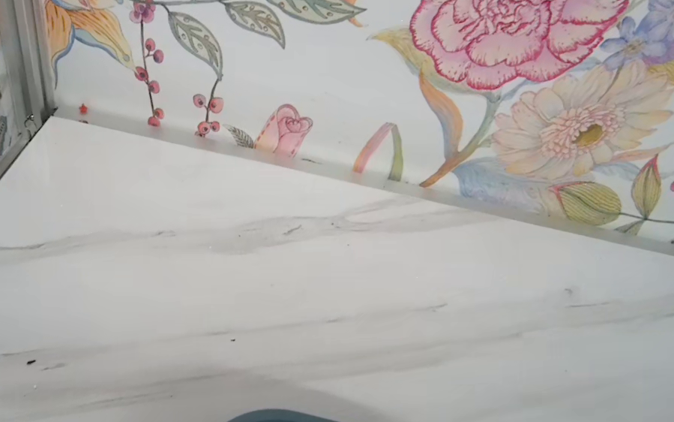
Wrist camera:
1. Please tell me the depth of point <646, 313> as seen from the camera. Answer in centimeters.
Around 49.9 centimeters.
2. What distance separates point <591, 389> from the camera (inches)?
Point <591, 389> sits about 16.6 inches away.
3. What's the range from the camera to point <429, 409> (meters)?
Somewhere near 0.365 meters.
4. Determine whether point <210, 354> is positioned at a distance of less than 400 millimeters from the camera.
Yes
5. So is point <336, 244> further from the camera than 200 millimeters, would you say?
Yes
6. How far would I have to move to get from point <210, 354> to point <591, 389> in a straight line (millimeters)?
The distance is about 279 millimeters.
